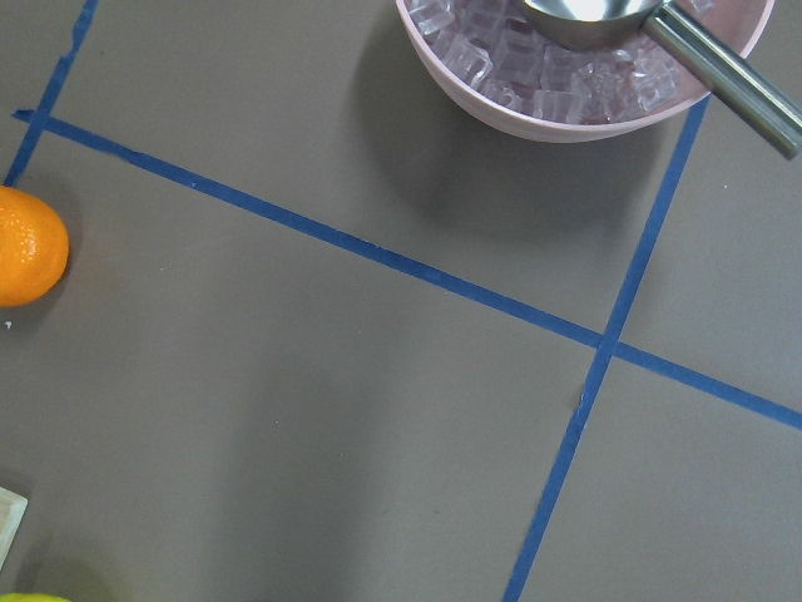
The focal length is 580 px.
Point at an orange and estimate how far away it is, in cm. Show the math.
Pixel: (34, 241)
Endpoints: (34, 197), (34, 299)
Apparent span = 299 - 197 = 102 px
True span ~ 6.2 cm
Depth = focal length * true span / apparent span = 580 * 6.2 / 102 = 35.3 cm
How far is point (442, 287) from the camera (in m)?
0.374
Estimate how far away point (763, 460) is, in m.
0.367
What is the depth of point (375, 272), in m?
0.375
